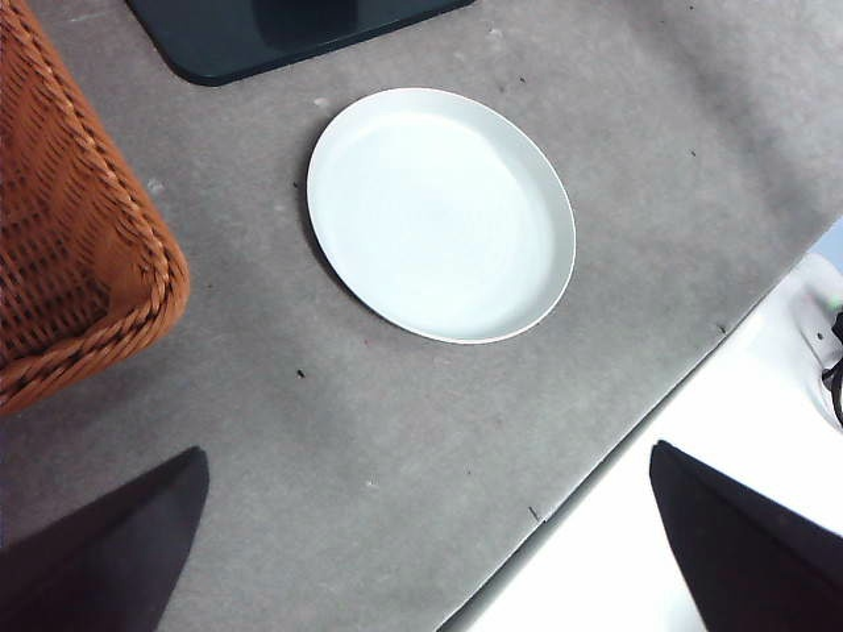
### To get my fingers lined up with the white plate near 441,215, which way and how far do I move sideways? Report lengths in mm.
6 millimeters right

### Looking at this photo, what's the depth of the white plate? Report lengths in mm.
around 406 millimeters

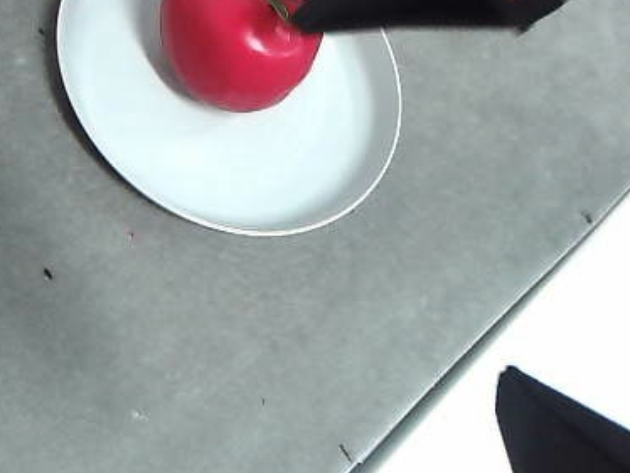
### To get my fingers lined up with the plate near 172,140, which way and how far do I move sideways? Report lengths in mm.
23 millimeters left

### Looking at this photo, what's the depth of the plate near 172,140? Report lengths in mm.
around 378 millimeters

